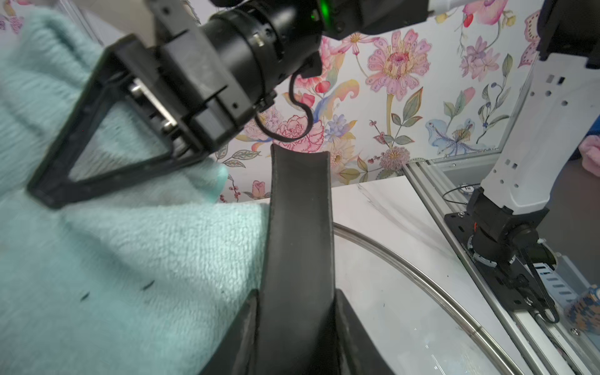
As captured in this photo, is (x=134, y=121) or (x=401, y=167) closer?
(x=134, y=121)

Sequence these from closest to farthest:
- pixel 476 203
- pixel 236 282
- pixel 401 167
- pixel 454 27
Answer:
1. pixel 236 282
2. pixel 476 203
3. pixel 454 27
4. pixel 401 167

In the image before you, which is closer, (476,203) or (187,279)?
(187,279)

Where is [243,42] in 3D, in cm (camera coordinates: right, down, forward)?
(-3.4, -8.3, 13.3)

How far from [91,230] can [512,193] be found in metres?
0.458

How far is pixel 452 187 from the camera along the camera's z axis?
56.8 centimetres

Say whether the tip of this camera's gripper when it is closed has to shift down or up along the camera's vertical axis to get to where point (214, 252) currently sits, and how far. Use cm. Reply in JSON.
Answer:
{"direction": "up", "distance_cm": 1.9}

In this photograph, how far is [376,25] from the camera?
14.8 centimetres

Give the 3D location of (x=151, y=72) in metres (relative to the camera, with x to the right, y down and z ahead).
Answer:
(-0.073, -0.052, 0.106)

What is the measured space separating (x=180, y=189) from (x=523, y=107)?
1.307 ft

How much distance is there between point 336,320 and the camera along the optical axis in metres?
0.080

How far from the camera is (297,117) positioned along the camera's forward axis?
1.933 ft

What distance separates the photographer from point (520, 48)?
1.641 feet

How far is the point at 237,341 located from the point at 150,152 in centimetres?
10.4

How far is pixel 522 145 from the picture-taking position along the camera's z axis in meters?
0.277

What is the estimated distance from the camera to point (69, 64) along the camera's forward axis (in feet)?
0.343

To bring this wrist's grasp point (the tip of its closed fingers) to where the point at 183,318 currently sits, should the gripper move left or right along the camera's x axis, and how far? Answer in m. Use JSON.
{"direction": "left", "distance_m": 0.054}

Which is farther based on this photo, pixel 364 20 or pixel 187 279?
pixel 364 20

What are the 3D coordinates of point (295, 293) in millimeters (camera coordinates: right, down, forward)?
(-1, 39, 80)

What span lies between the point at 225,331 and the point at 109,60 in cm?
13.4

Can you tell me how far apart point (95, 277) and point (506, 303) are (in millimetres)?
539

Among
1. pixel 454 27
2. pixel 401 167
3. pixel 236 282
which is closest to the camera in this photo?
pixel 236 282

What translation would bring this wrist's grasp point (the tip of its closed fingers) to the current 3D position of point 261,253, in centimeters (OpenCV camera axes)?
(-1.8, -1.8, 0.7)

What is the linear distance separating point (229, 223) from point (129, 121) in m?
0.077

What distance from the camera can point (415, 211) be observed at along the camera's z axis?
53.3cm

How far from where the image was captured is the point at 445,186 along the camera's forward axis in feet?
1.888

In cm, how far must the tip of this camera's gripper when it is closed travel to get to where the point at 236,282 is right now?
2.9
